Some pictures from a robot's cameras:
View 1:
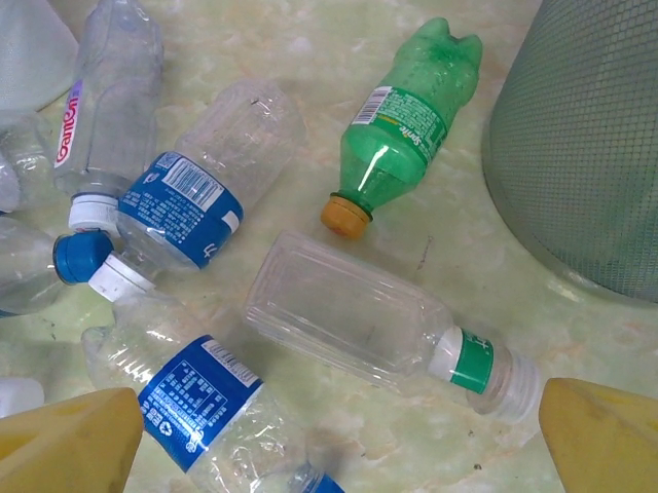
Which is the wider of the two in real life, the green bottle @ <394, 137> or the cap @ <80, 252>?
green bottle
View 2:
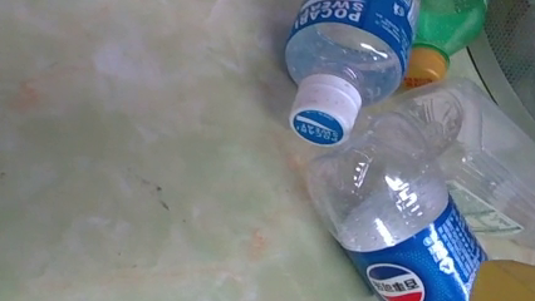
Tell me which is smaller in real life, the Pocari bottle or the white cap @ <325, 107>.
white cap
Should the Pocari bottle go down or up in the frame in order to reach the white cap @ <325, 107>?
down
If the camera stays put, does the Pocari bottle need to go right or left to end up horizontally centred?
left
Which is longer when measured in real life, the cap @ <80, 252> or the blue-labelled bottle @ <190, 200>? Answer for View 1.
blue-labelled bottle
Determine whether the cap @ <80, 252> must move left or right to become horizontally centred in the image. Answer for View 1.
right
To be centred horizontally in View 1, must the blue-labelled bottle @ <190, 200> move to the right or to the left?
right
